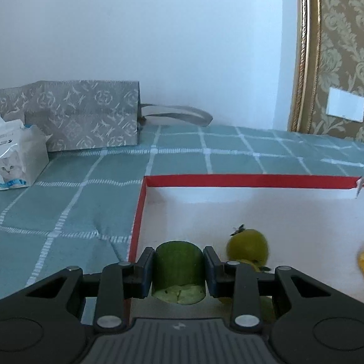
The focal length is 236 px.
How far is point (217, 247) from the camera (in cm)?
21.6
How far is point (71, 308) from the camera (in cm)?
7.0
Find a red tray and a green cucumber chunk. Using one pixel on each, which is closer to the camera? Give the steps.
Red tray: pixel (247, 179), depth ≈ 27.4 cm
Green cucumber chunk: pixel (177, 269), depth ≈ 12.7 cm
Depths: 12.7 < 27.4
Closer: green cucumber chunk
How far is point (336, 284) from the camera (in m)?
0.172
